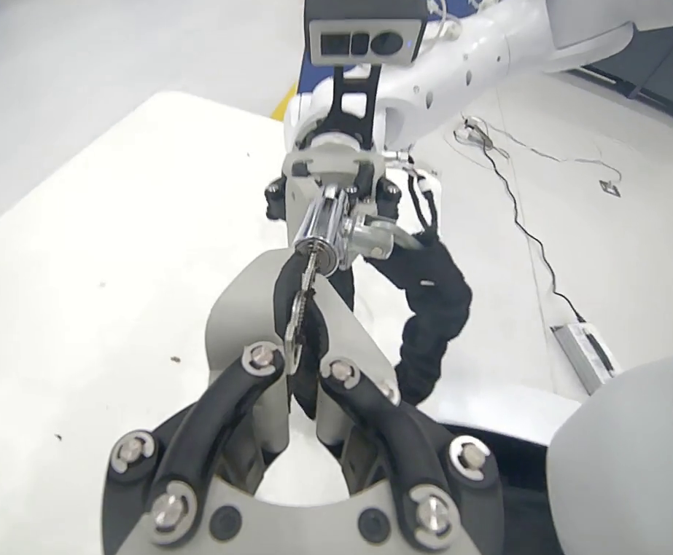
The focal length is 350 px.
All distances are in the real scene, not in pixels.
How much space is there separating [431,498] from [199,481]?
4.2 centimetres

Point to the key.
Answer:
[296,337]

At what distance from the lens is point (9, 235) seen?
15.29 inches

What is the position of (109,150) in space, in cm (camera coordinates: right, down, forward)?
(-37.0, -20.8, 52.6)

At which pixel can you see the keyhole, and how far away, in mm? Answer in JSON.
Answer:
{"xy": [313, 252], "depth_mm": 142}

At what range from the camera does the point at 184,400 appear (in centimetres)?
33.5

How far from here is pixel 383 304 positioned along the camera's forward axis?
474 mm

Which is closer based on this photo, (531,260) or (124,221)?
(124,221)

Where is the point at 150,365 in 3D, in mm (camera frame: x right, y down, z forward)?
(-194, 93, 345)

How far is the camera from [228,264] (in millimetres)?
450

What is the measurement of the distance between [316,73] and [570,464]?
1113 millimetres

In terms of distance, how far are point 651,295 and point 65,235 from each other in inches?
88.89

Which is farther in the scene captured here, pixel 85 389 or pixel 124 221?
pixel 124 221

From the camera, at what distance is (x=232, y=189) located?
54.2 centimetres

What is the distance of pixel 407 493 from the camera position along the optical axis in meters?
0.06

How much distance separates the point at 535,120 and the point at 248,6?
7.985 feet

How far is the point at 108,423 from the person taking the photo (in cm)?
30.2

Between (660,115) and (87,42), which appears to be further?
(660,115)

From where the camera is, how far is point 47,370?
31.3cm
